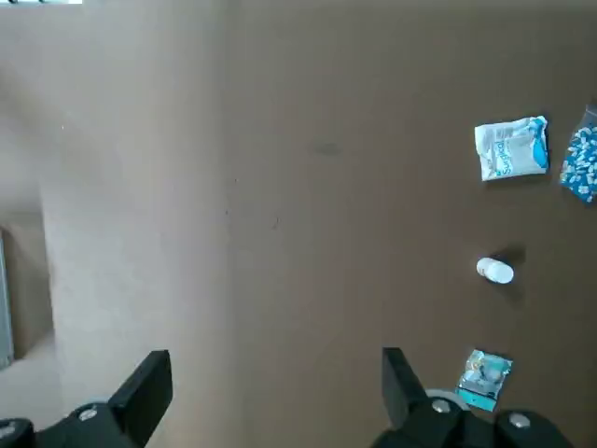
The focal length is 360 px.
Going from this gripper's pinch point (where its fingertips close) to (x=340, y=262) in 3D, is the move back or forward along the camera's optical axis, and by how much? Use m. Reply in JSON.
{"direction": "forward", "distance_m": 0.455}

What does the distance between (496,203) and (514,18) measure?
0.294 meters

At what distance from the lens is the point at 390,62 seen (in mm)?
579

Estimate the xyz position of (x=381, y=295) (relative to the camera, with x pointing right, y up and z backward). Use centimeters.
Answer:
(13.8, -11.9, -61.5)

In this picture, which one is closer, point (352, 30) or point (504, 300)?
point (352, 30)

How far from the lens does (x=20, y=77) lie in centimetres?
58.8

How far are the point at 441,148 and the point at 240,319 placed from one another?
0.444 metres

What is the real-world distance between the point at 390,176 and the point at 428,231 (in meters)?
0.112

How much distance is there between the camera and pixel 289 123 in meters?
0.590

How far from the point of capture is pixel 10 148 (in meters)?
0.599

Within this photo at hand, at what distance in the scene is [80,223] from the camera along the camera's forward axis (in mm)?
610

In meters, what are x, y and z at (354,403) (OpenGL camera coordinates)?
(0.096, -0.314, -0.635)

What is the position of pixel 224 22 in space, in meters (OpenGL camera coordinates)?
(-0.121, 0.326, -0.576)

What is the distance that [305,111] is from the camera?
1.928ft

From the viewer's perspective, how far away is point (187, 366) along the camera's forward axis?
0.632 metres

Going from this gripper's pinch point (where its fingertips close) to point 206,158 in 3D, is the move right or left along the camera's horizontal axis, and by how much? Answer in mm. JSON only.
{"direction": "left", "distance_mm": 145}

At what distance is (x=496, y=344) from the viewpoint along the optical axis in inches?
24.51

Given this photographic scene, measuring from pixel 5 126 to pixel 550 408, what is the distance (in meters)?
1.052

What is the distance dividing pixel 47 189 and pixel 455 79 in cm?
70.2

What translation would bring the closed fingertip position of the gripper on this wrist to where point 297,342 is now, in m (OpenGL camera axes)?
(0.004, -0.147, -0.469)

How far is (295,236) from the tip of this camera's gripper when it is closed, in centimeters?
45.3

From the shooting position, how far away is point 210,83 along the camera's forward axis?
1.919 feet

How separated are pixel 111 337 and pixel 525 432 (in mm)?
682

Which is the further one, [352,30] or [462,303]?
[462,303]
